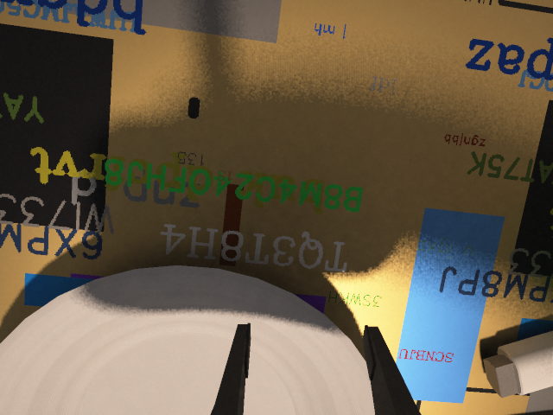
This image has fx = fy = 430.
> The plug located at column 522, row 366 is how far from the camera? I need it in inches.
Approximately 7.4 in.
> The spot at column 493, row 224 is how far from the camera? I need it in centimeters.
Approximately 19.1 cm.
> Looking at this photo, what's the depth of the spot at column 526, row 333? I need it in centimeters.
Approximately 20.3 cm.
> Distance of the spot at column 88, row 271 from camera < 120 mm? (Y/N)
N.
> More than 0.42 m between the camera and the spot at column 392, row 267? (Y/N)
N.
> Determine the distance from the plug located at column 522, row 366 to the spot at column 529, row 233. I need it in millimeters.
Approximately 58 mm.
